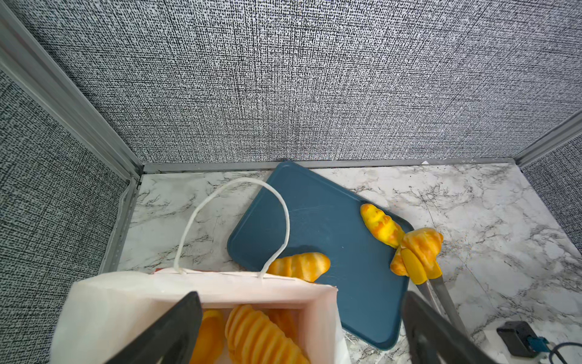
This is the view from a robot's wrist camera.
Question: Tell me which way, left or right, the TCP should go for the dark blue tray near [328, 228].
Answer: Right

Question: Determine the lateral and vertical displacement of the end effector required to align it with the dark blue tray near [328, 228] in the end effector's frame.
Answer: Right: 3.0 inches / down: 8.1 inches

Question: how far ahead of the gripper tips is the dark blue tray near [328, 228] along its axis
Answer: ~12.2 inches

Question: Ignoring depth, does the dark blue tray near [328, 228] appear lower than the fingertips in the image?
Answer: No

